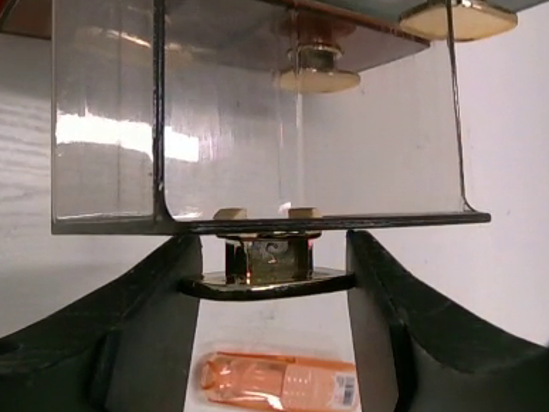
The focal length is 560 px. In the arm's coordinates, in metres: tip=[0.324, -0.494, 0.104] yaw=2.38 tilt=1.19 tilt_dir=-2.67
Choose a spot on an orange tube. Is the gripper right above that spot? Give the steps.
Orange tube: at (277, 384)
Where the gripper would land: (132, 254)
Gap right in the picture ≈ 0.062 m
Gap up in the picture ≈ -0.055 m
Picture right, in the arm's axes = (cos(yaw), sin(yaw)) = (cos(2.38), sin(2.38)) = (-0.724, 0.690)
Picture up, in the arm's axes = (-sin(yaw), cos(yaw)) = (-0.690, -0.724)
Move = gap right × picture right + gap up × picture up = 0.062 × (-0.724, 0.690) + (-0.055) × (-0.690, -0.724) = (-0.007, 0.083) m
Target = tip + move = (0.324, -0.494) + (-0.007, 0.083) = (0.317, -0.411) m
Length of the move = √((-0.007)² + 0.083²) = 0.083 m
Lined up (within 0.02 m)? 0.083 ≥ 0.02, so no
